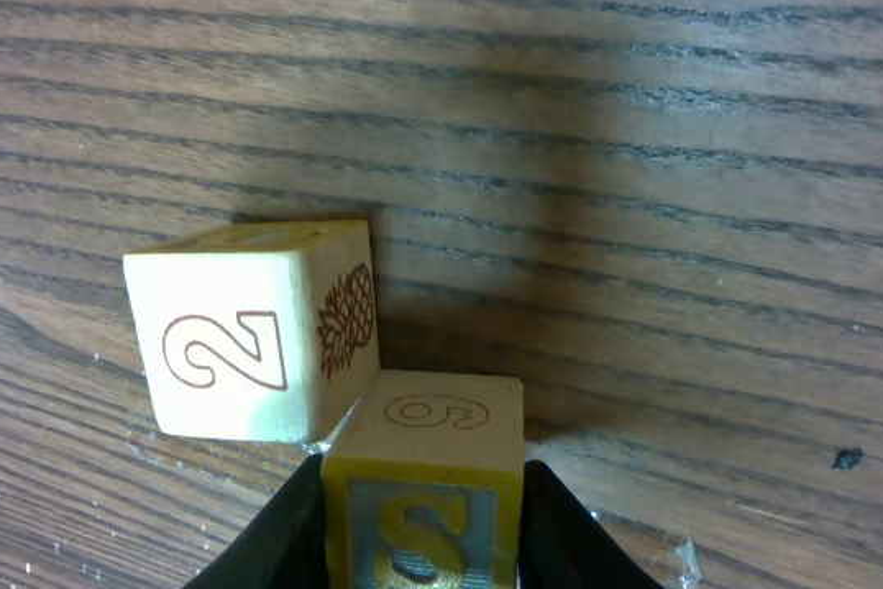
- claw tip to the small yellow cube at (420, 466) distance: 2.2 cm
